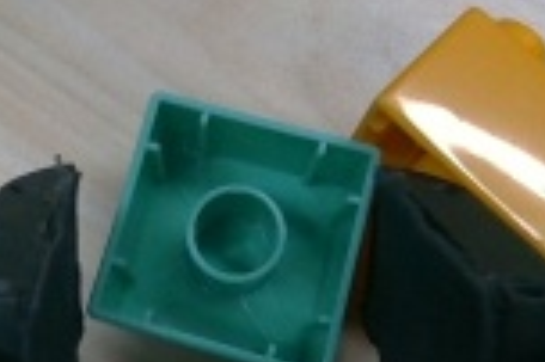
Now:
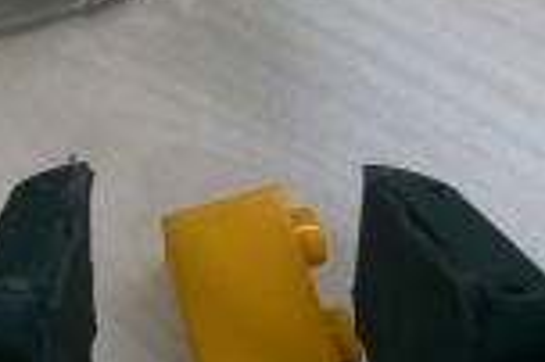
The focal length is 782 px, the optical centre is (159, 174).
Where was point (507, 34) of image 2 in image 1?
out of view
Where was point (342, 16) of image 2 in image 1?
out of view
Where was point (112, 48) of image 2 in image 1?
out of view
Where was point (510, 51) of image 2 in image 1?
out of view
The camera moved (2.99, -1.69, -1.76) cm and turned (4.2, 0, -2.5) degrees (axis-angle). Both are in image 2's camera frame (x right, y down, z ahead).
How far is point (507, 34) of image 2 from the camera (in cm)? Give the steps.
Same point in image 1: out of view, so can't triangulate
Estimated depth ≈ 16.1 cm
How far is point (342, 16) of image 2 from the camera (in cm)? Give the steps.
Same point in image 1: out of view, so can't triangulate
Estimated depth ≈ 16.3 cm
